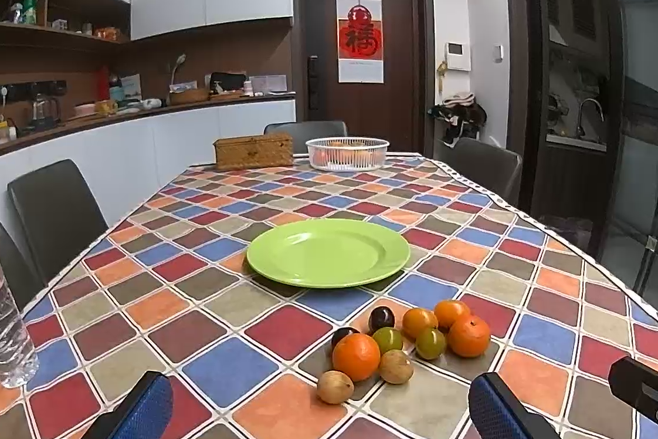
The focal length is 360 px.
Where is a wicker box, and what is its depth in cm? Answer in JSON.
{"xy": [248, 152], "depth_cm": 111.2}
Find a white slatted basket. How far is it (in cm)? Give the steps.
Position in the image: (336, 155)
Edge pixels: (308, 154), (386, 154)
Apparent size = 386 − 308 = 78 px
True size ≈ 23.9 cm
Depth = focal length × true size / apparent size = 360 × 23.9 / 78 = 110.3 cm
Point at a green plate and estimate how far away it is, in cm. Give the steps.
Position in the image: (329, 253)
Edge pixels: (246, 253), (409, 253)
Apparent size = 409 − 246 = 163 px
True size ≈ 22.0 cm
Depth = focal length × true size / apparent size = 360 × 22.0 / 163 = 48.6 cm
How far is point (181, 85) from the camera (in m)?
2.082
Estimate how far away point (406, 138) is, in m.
2.598
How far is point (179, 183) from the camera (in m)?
1.017
